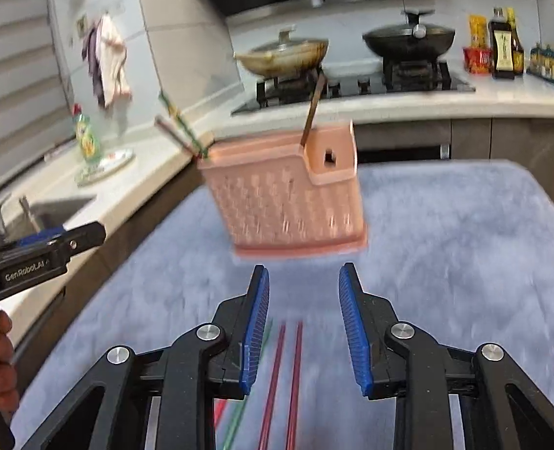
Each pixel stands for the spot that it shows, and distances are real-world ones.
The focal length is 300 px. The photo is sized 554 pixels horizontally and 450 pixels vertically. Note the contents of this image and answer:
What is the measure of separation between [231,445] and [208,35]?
4.237 feet

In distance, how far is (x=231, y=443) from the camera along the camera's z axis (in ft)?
0.68

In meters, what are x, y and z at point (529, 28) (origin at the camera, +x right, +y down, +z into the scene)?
(1.090, -0.842, 0.747)

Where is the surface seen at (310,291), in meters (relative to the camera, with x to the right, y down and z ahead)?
(0.037, 0.076, 0.338)

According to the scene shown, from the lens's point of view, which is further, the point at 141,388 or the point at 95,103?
the point at 95,103

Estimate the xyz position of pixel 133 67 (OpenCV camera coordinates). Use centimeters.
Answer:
(-47.7, -49.5, 80.5)

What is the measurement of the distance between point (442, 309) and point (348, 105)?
63.0cm

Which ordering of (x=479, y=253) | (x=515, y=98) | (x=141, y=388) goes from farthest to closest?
(x=515, y=98) > (x=479, y=253) > (x=141, y=388)

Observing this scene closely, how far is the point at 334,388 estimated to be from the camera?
0.23 m

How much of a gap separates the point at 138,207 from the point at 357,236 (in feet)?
1.51

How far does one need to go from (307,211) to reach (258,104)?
2.373 feet

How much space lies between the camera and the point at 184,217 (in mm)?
571

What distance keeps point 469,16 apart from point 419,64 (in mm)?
454

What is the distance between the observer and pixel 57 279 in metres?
0.40

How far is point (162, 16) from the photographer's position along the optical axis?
77.1 cm

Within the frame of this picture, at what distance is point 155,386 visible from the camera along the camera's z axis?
0.07 meters

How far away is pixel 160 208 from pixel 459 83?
923 millimetres

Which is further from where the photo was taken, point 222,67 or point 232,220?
point 222,67

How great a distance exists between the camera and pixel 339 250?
14.84 inches

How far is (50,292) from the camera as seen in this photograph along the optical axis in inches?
15.23

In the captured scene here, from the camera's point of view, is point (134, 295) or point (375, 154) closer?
point (134, 295)

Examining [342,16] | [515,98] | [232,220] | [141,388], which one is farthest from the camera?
[342,16]

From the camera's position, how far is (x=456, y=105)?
615 mm
